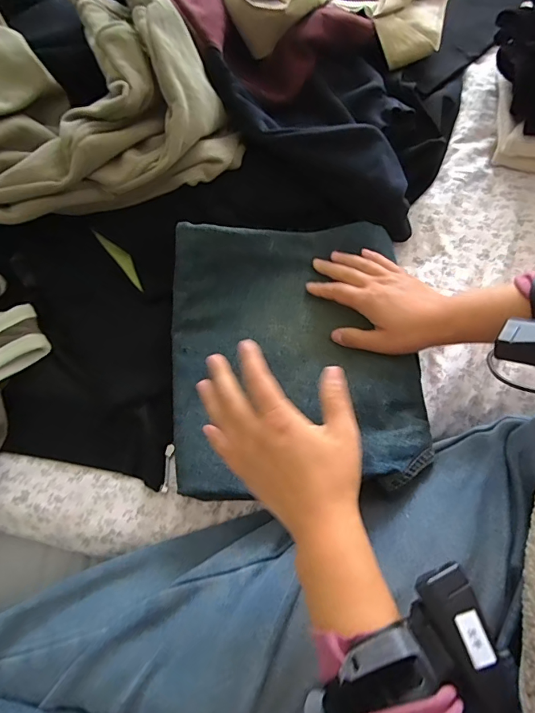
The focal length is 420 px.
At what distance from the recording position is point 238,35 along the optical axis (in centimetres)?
53.2

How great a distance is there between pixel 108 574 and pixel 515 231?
23.14 inches

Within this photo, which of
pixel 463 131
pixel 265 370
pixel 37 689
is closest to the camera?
pixel 265 370

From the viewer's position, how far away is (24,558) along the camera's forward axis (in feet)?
1.587

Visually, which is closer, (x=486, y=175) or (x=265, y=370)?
(x=265, y=370)

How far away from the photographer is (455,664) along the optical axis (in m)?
0.225

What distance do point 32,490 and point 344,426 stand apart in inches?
13.40

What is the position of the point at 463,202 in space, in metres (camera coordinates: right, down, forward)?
(0.246, -0.194, 0.525)

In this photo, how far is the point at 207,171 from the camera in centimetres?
47.4

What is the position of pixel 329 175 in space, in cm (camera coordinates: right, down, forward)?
(7.1, -20.9, 48.5)

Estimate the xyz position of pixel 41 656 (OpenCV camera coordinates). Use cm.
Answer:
(-20.2, 26.9, 37.5)

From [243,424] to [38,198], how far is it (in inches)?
12.69

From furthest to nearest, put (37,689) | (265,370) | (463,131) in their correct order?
(463,131) > (37,689) > (265,370)

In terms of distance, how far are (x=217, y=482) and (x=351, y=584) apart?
0.172 m

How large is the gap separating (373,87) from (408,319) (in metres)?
0.326

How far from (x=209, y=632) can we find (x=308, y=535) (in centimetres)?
14.3

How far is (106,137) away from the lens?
418 millimetres

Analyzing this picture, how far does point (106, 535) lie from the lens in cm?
42.5

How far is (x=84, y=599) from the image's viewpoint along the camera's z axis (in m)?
0.395

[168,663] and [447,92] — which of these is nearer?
[168,663]

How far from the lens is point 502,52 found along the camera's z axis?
1.746 ft

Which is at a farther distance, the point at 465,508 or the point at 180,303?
the point at 180,303

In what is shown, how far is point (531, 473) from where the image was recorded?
0.328 meters
